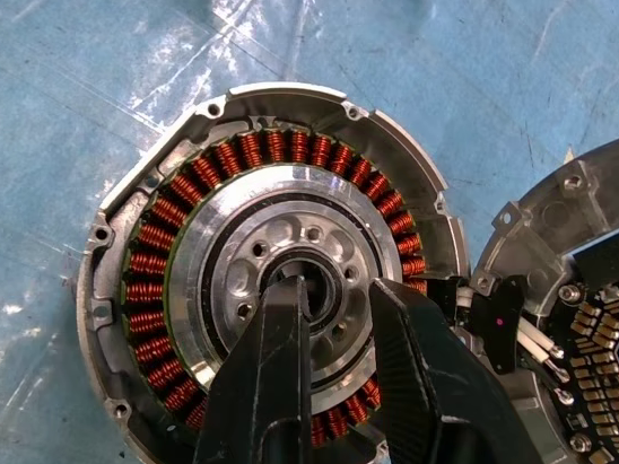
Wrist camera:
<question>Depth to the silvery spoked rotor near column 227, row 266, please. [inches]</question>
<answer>4.1 in</answer>
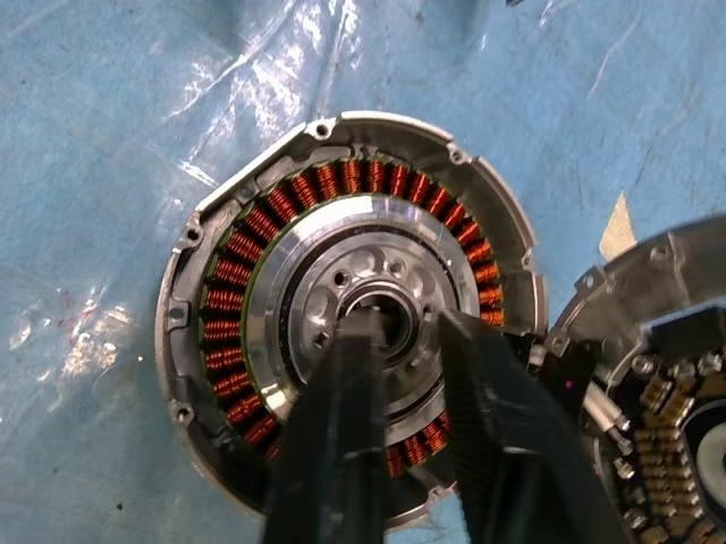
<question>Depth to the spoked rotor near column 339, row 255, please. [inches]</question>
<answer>4.3 in</answer>
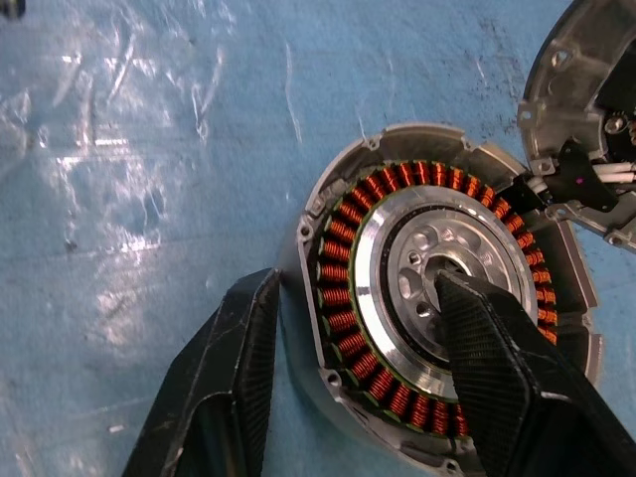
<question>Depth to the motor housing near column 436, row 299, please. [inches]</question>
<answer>4.3 in</answer>
